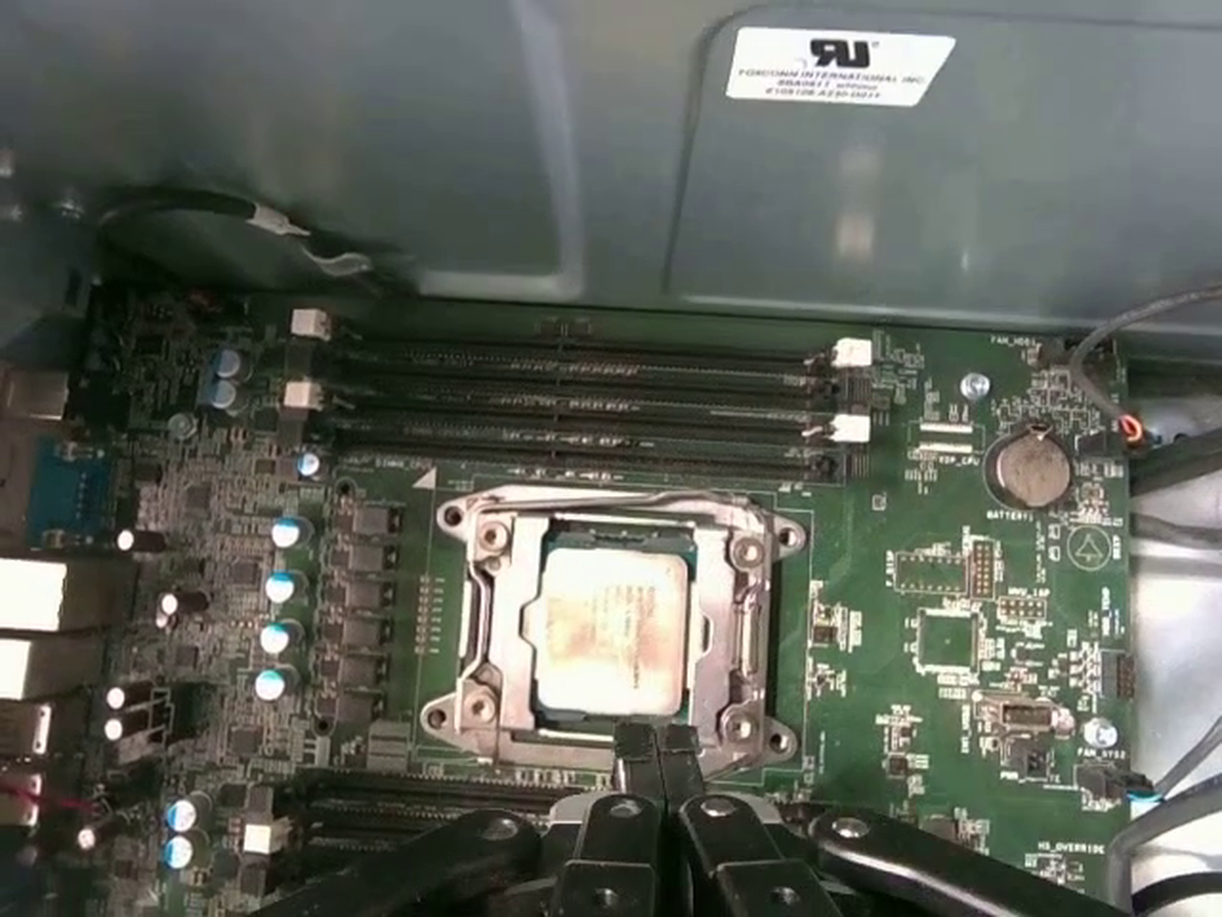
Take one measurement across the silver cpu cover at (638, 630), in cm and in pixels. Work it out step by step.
Actual size ≈ 8.2 cm
Edges: (464, 624), (765, 635)
Size in pixels = √((765 - 464)² + (635 - 624)²) = 301 px
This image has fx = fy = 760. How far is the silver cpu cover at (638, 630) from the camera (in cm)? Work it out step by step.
Depth = focal length × actual size / size in pixels = 760 × 8.2 / 301 = 20.7 cm
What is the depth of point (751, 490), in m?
0.214
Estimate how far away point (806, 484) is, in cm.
21.4
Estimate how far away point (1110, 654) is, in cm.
20.6
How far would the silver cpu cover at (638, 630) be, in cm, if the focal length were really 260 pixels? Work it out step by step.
Depth = focal length × actual size / size in pixels = 260 × 8.2 / 301 = 7.1 cm
